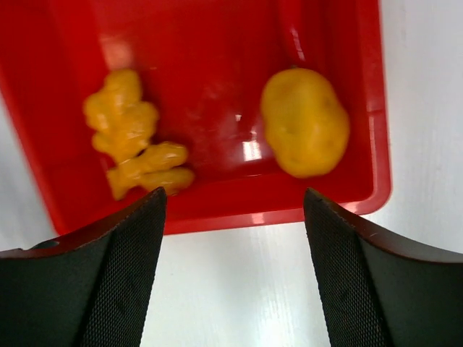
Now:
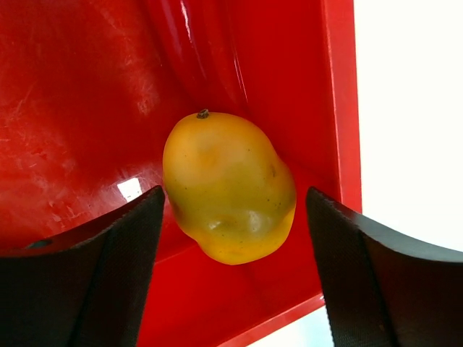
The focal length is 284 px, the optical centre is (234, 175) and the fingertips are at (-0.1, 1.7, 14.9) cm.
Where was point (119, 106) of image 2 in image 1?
[252, 65]
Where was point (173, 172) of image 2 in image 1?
[265, 100]
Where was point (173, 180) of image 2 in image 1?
[264, 105]
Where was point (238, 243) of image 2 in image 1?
[296, 150]
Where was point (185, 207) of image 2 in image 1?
[268, 121]
